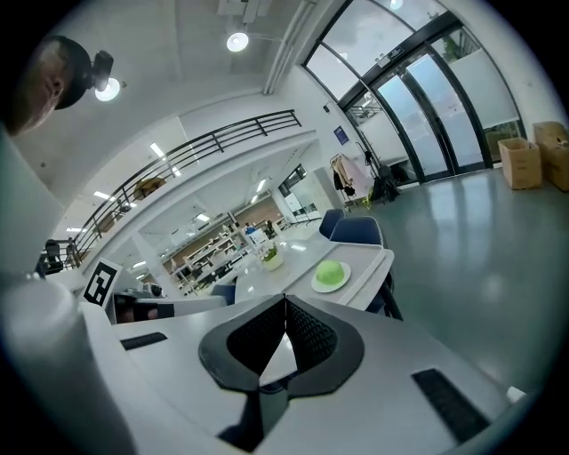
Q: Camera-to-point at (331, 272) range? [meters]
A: 0.43 metres.
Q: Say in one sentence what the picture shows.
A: A fisheye view from a gripper shows a table with a plated green object inside a large, bright room with a mezzanine.
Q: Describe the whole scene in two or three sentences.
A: A wide, round-edged view looks past a dark gripper toward a pale table with a bright green item on a white plate, with dark blue chairs around it. Behind it is a bright two-level indoor space with a railed upper floor, shelves and ceiling lights. On the right are tall glass doors, cardboard boxes and an open stretch of grey floor.
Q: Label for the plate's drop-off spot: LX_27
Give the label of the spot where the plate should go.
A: The plate should go to LX_27.
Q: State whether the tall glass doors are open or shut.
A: They look shut.
